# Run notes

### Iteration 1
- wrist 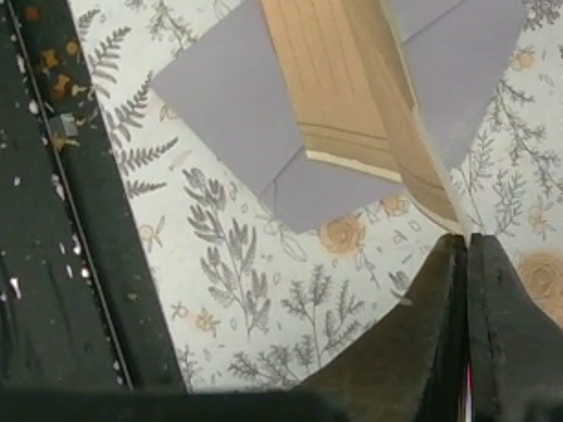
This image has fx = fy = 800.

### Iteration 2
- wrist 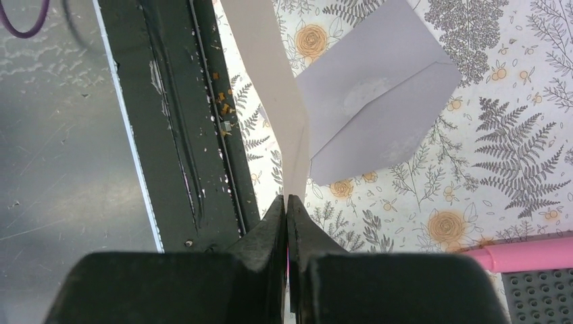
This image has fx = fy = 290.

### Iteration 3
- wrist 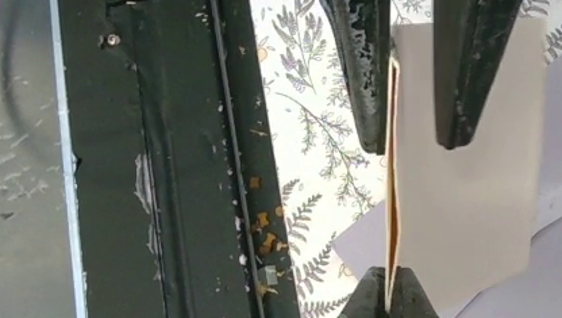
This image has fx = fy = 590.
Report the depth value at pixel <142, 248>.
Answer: 436 mm
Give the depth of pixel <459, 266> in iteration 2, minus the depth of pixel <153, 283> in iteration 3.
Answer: -393 mm
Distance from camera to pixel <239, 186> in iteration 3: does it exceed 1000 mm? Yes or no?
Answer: no
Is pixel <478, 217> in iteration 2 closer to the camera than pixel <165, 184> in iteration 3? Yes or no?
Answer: yes
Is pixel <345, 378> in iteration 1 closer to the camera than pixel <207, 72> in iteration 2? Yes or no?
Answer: yes
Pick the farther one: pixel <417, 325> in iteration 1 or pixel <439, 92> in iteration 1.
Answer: pixel <439, 92> in iteration 1
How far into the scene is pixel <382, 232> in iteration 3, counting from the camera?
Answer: 386 mm
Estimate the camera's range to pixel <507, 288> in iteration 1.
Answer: 107 mm
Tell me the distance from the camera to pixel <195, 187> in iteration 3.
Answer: 439 mm
